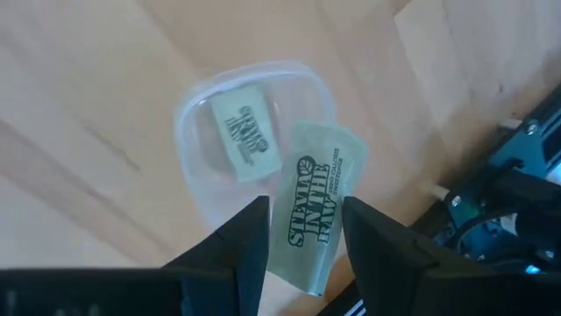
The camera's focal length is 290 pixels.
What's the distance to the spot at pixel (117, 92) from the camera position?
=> 16.5 centimetres
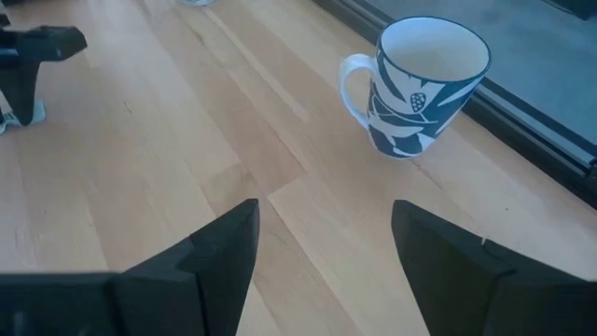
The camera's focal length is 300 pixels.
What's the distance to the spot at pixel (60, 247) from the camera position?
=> 25.3 centimetres
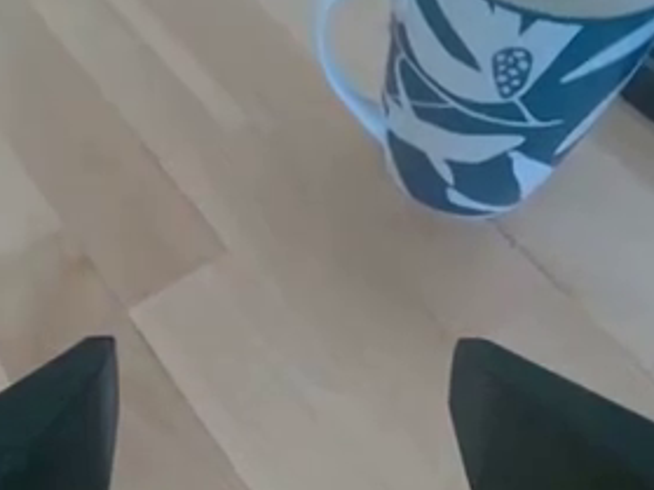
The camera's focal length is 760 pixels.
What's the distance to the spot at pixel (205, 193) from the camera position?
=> 30.9 centimetres
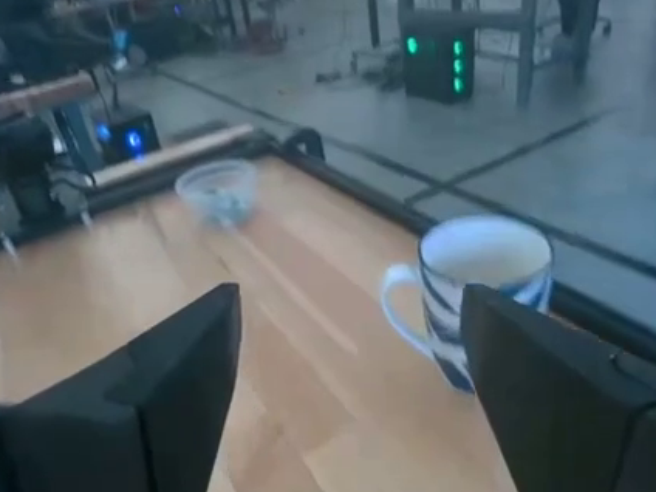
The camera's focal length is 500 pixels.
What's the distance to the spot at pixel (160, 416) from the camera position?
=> 6.6 centimetres
